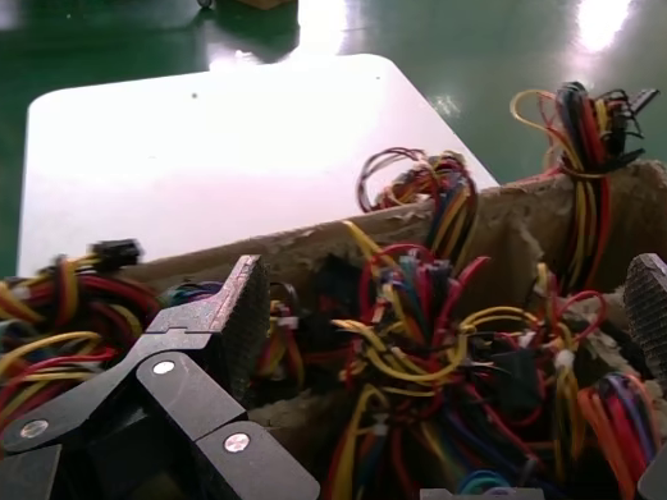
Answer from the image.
Q: Which has the larger depth value, point column 402, row 422 or point column 557, row 69?
A: Point column 557, row 69 is the more distant one.
Q: I'd like to know the distance between point column 520, row 203 and point column 557, row 69.
A: Looks like 92.8 inches.
Q: depth from camera for point column 375, row 118
A: 33.1 inches from the camera.
Q: Quick one: depth of point column 470, row 134?
A: Estimated at 78.7 inches.
Q: Does the gap between the lens and point column 252, row 58 exceed 60 inches? True or false?
A: True
Q: Need depth of point column 329, row 155 from the camera.
A: Maybe 30.4 inches.
Q: In this picture, how far from the camera is point column 520, row 203?
A: It's roughly 12.0 inches from the lens.
Q: Give me the direct distance from point column 329, row 155 to point column 375, row 118.
A: Just about 4.7 inches.
